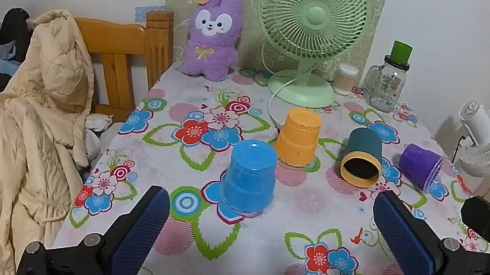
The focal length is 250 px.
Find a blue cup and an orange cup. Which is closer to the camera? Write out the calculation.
Blue cup: pixel (250, 176), depth ≈ 26.7 cm
Orange cup: pixel (297, 142), depth ≈ 36.2 cm
Compare the depths: 26.7 < 36.2
Closer: blue cup
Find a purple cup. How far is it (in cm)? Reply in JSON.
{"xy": [419, 164], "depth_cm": 37.3}
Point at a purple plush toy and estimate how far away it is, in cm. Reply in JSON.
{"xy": [217, 21], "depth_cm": 54.9}
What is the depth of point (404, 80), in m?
0.572
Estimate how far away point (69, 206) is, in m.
0.306
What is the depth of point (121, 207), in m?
0.263
